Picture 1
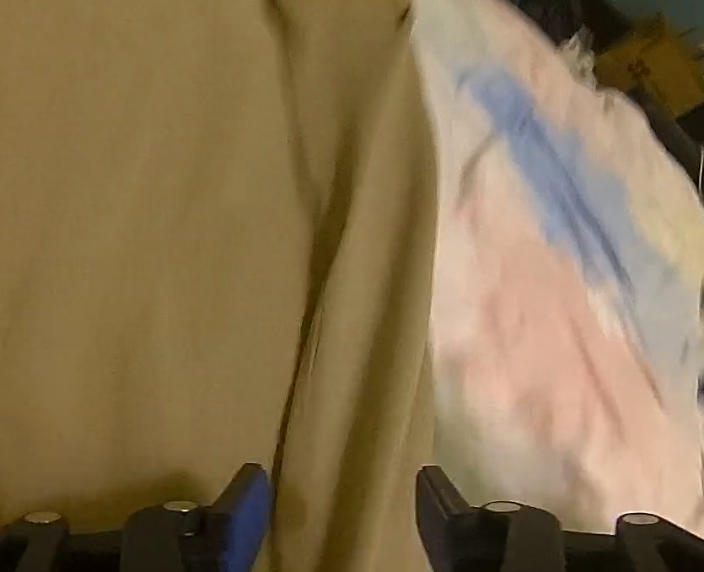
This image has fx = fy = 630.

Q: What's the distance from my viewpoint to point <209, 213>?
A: It's 27.1 centimeters away.
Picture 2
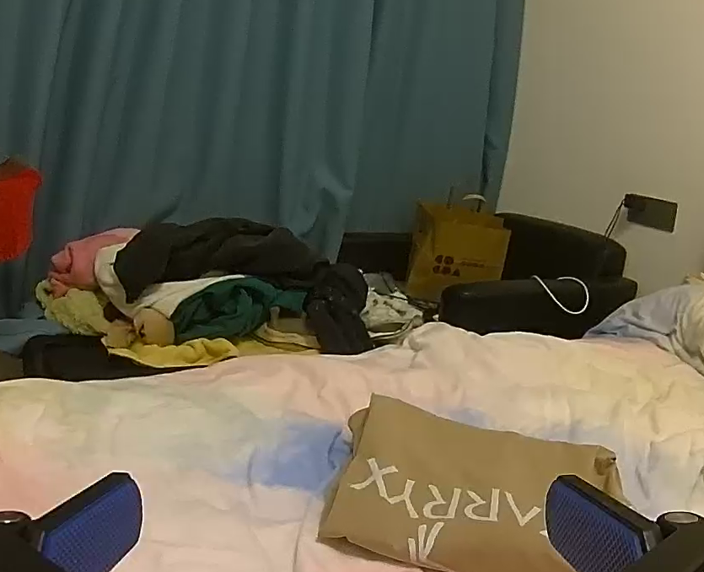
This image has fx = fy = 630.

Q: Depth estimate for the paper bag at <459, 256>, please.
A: I'd estimate 203.8 centimeters.
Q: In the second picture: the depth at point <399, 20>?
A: Its depth is about 204.3 centimeters.
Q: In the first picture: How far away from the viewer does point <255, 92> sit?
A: Its depth is about 32.9 centimeters.
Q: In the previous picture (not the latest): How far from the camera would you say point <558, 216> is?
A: 58.7 centimeters.
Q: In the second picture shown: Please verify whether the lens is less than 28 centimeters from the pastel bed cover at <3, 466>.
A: No.
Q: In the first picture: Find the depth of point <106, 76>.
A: 26.6 centimeters or so.
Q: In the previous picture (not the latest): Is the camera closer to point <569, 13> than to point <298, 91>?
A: No.
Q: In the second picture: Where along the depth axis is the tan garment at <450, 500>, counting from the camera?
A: Depth: 55.8 centimeters.
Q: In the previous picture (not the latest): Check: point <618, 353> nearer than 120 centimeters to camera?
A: Yes.
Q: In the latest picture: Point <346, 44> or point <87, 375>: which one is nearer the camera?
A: Should be point <87, 375>.
